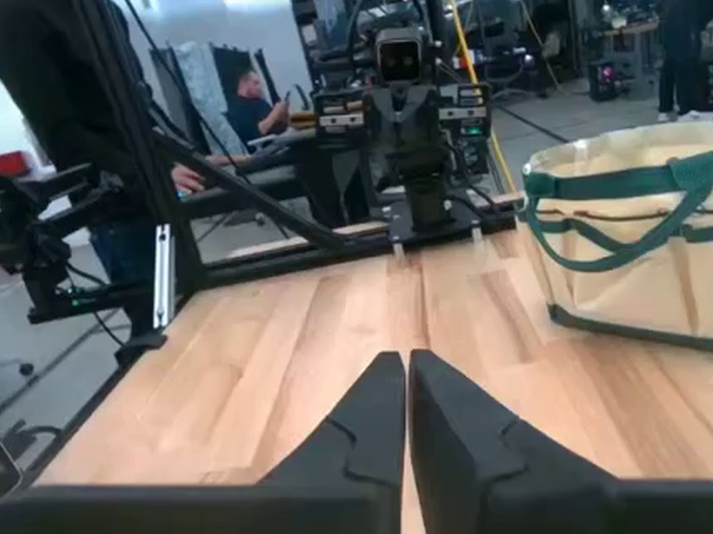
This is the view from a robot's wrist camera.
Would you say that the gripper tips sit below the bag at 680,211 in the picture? Yes.
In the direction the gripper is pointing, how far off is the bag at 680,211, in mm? 238 millimeters.
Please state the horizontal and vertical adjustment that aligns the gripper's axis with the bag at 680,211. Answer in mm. Right by 195 millimeters and down by 23 millimeters.
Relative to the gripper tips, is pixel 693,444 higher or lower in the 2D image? Lower.
